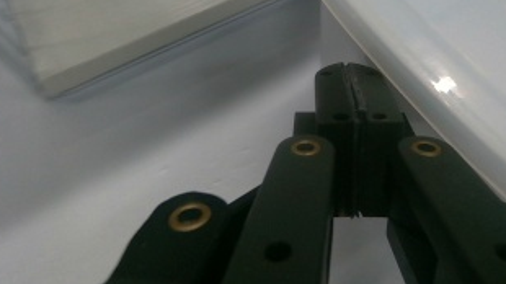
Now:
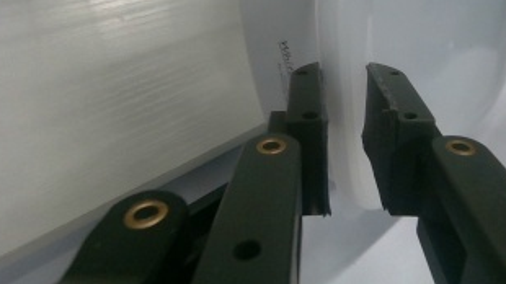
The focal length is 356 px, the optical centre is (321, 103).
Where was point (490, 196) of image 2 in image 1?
on the gripper
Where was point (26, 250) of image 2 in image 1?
[192, 26]
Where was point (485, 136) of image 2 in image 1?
out of view
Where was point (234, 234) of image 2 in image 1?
on the gripper
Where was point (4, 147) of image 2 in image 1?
out of view
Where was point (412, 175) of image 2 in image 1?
on the gripper
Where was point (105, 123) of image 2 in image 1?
out of view
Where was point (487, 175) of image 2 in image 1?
on the gripper
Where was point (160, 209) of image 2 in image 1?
on the gripper
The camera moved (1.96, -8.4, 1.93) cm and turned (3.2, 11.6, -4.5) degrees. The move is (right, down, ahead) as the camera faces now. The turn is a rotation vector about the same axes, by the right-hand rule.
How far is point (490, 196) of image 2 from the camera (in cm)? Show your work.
Same point in image 1: it moves with the camera, so can't triangulate
Depth by eye ≈ 6.0 cm
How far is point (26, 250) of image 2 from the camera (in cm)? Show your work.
Same point in image 1: (192, 26)
Lens distortion: small
Corrected for the turn = (192, 26) rotated by (-3.2, -11.6, 4.5) degrees = (112, 26)
Parallax in y = 26 - 250 = -224 px
Pixels from centre = 26 - 103 = -77 px
Depth = (focal length * move down - pixels from centre * move ahead) / parallax = (356 * (-8.4) - (-77) * 1.93) / (-224) = (-2990.4 - (-148.61)) / (-224) = -2841.79 / (-224) = 12.7 cm
